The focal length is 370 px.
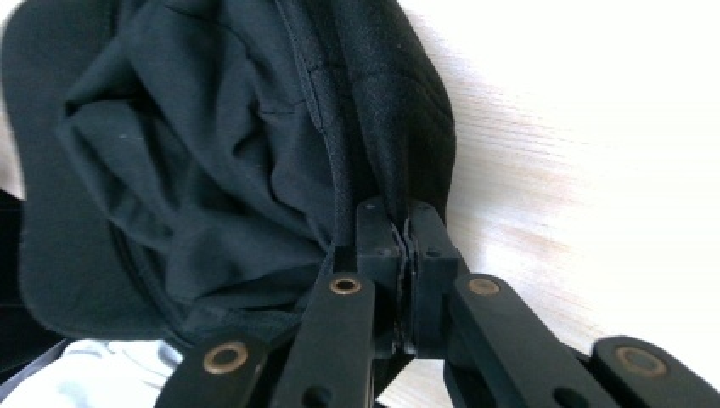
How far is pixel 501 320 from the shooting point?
0.063 metres

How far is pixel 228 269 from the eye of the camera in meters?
0.167

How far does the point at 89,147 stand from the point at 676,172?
0.273 m

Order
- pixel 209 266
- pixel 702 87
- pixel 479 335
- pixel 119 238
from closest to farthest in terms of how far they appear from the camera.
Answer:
pixel 479 335, pixel 702 87, pixel 209 266, pixel 119 238

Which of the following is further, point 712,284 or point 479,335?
point 712,284

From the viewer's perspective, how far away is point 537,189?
0.484ft

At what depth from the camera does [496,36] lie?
0.147 m

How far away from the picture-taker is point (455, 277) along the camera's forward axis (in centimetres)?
8.0

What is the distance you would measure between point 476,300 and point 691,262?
0.111 m

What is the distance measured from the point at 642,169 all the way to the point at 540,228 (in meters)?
0.040

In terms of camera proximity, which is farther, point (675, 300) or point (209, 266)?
point (209, 266)

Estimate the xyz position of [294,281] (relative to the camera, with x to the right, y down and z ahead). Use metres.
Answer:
(-0.030, 0.035, 0.169)

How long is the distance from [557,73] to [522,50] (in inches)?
0.65

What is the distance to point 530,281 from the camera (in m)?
0.153

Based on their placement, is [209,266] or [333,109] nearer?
[333,109]

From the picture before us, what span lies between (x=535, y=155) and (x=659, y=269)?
0.194 ft

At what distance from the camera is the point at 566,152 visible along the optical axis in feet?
0.463

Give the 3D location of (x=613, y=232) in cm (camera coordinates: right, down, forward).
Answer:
(9.5, 1.1, 13.7)

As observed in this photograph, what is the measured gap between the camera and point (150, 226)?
19.7cm

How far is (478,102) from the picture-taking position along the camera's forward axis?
6.06 inches

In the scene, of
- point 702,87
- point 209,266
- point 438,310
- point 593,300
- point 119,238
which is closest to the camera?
point 438,310

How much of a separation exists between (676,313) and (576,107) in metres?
0.082

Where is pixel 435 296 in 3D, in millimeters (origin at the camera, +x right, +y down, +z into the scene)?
(17, 20, 81)
